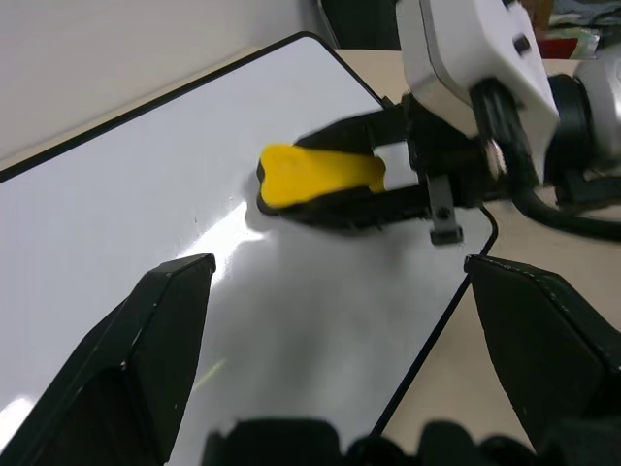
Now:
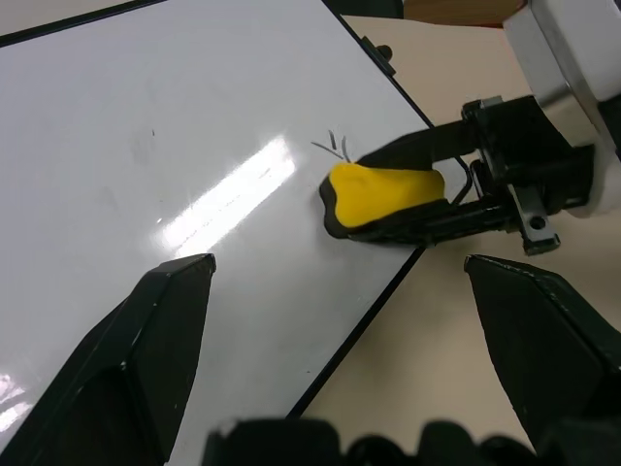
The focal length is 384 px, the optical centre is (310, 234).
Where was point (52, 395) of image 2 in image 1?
on the gripper
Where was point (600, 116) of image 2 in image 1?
moved
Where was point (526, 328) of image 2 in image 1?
on the gripper
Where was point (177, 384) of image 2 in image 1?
on the gripper
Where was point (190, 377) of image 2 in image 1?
on the gripper
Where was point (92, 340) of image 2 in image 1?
on the gripper
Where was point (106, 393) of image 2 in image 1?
on the gripper
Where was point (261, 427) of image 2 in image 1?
on the gripper
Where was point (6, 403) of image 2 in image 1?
out of view
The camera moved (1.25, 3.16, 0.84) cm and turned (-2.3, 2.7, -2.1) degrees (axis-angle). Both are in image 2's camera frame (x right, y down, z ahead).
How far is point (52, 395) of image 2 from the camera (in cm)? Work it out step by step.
Match in image 1: it moves with the camera, so can't triangulate
Depth ≈ 5.5 cm
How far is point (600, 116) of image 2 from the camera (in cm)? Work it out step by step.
Match in image 1: it moved, so can't triangulate
Depth ≈ 10.9 cm
